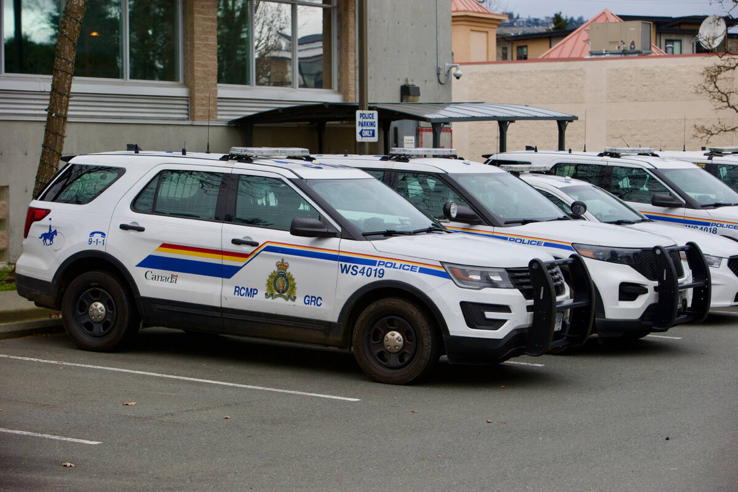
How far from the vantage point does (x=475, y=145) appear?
42.1m

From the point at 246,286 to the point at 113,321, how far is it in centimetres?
159

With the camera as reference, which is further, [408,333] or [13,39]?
[13,39]

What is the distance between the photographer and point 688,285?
10.2m

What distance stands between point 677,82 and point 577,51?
12852mm

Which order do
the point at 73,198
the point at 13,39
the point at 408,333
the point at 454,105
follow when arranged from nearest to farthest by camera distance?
the point at 408,333 → the point at 73,198 → the point at 13,39 → the point at 454,105

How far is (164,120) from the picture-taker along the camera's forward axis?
60.1ft

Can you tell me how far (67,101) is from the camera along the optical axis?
43.8 ft

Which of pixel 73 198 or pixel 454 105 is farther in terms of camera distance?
pixel 454 105

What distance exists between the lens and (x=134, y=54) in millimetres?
18016

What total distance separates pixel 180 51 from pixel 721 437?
46.8ft

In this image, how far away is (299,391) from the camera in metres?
8.10

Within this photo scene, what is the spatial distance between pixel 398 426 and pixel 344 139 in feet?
52.3

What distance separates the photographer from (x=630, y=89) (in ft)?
125

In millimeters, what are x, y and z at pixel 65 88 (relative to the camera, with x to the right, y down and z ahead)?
(-4044, -2102, 13234)

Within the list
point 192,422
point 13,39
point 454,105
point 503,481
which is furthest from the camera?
point 454,105

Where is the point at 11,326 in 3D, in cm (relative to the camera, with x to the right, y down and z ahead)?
(-380, 85, 1055)

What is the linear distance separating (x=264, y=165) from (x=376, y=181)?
1.20m

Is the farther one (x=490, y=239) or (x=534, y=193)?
(x=534, y=193)

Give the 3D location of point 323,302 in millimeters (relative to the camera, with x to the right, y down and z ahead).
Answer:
(-388, 476, 8406)

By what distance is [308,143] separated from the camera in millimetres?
21594

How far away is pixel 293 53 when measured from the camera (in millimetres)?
20938

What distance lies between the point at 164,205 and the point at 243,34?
37.0 feet
